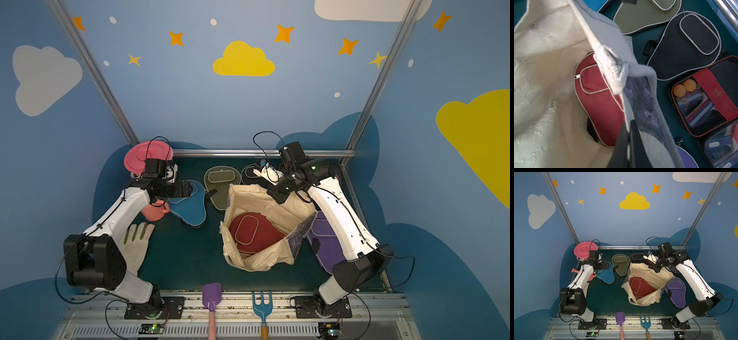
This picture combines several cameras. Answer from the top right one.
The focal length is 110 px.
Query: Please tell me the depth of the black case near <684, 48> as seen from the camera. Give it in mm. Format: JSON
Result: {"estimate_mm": 359}
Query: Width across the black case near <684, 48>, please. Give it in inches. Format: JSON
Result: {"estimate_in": 9.6}
